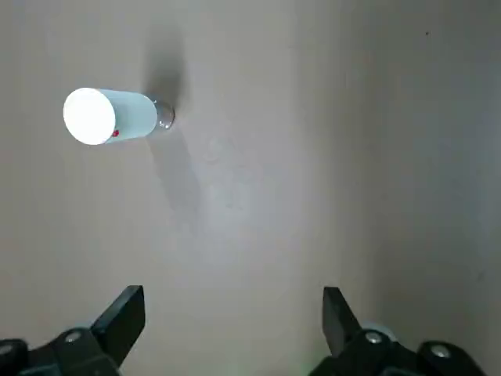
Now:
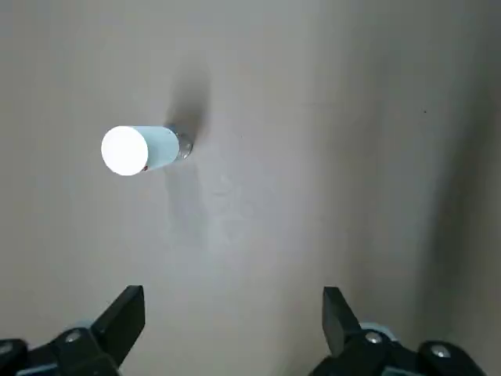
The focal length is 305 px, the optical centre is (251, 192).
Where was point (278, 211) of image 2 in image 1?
[275, 173]
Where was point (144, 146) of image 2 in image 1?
[110, 108]
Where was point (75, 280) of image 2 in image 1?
[74, 272]
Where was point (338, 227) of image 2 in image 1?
[342, 184]
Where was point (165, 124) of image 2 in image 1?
[141, 92]
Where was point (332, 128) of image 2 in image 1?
[323, 74]
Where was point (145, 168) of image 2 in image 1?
[116, 134]
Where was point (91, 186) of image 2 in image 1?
[75, 172]
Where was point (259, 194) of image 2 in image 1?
[252, 158]
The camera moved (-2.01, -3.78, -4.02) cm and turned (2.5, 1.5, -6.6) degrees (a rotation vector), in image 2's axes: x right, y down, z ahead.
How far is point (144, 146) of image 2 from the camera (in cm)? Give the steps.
In image 1: (110, 108)
Lens distortion: small
Without the rotation = (110, 108) rotated by (-2.5, -1.5, 6.6) degrees = (112, 105)
Shift in y = 105 - 146 = -41 px
Pixels from centre = 105 - 192 = -87 px
Depth = (focal length * move down - pixels from centre * move ahead) / shift = (305 * (-3.78) - (-87) * (-4.02)) / (-41) = (-1152.9 - 349.74) / (-41) = -1502.64 / (-41) = 36.6 cm
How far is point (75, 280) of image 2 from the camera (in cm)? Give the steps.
In image 1: (74, 272)
Lens distortion: small
Without the rotation = (74, 272) rotated by (-2.5, -1.5, 6.6) degrees = (52, 266)
Shift in x = 52 - 75 = -23 px
Pixels from centre = 52 - 251 = -199 px
Depth = (focal length * move right - pixels from centre * move ahead) / shift = (305 * (-2.01) - (-199) * (-4.02)) / (-23) = (-613.05 - 799.98) / (-23) = -1413.03 / (-23) = 61.4 cm
